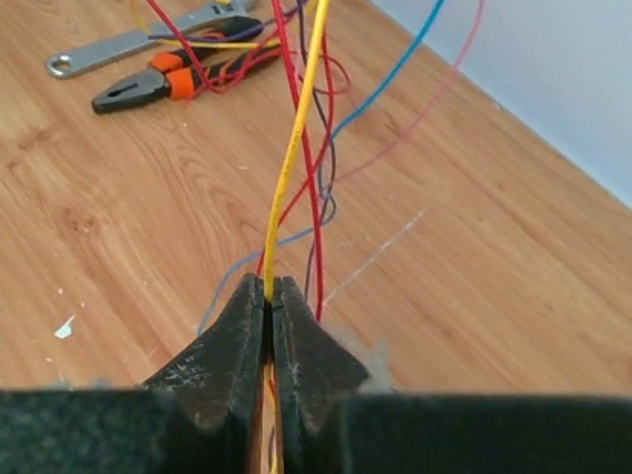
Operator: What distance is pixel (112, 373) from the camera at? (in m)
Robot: Approximately 0.352 meters.
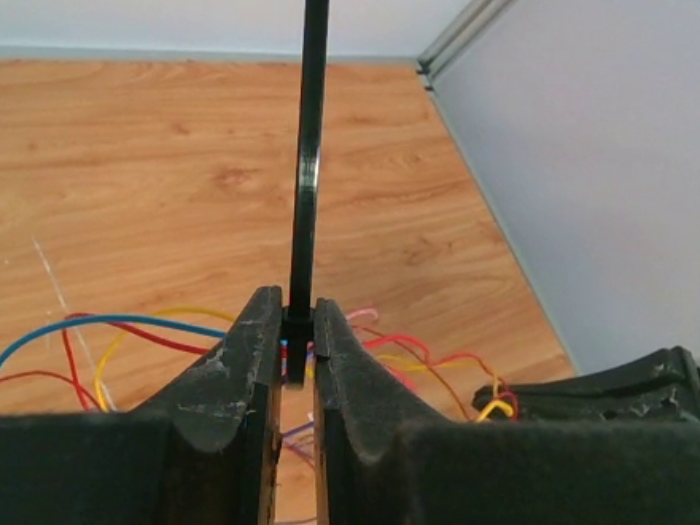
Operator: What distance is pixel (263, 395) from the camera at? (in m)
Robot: Approximately 0.087 meters.
